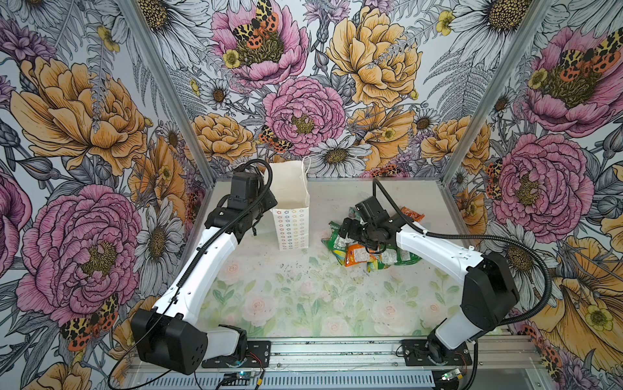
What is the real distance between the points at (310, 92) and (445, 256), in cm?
74.9
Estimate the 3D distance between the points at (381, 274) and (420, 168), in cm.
61.2
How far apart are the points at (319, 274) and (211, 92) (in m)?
0.797
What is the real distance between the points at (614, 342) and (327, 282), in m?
0.731
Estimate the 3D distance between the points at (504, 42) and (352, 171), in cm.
72.4
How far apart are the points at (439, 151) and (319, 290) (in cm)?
83.7
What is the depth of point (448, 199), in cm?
120.7
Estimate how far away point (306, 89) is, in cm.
93.3
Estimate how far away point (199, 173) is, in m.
1.183
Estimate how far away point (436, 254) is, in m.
0.525
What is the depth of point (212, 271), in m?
0.472
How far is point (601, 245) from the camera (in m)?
0.591
